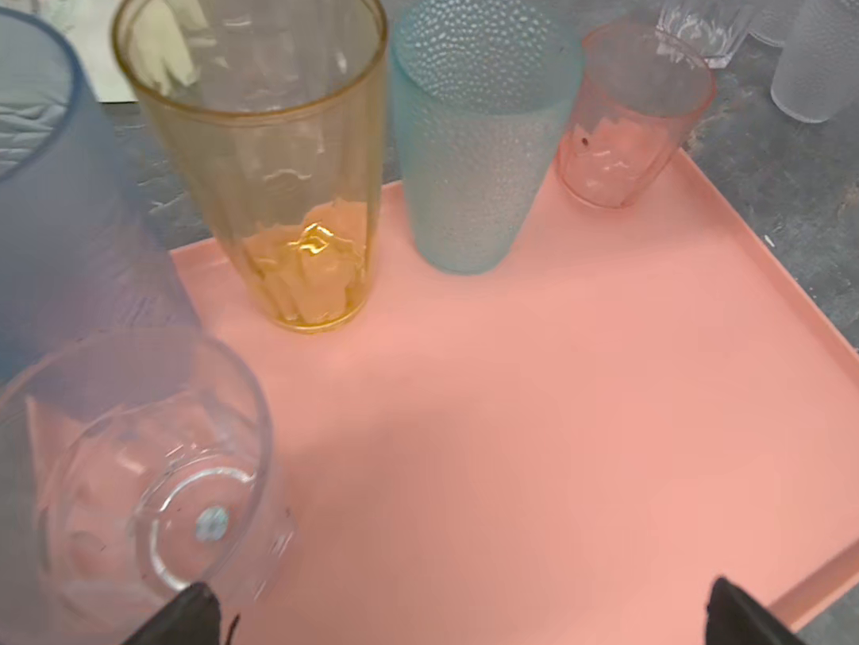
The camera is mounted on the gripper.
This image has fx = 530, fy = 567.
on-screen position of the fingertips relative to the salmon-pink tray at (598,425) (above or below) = Below
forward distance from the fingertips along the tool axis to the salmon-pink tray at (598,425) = 15 cm
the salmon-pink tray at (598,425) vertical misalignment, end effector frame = Down by 8 cm
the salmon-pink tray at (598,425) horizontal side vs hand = Right
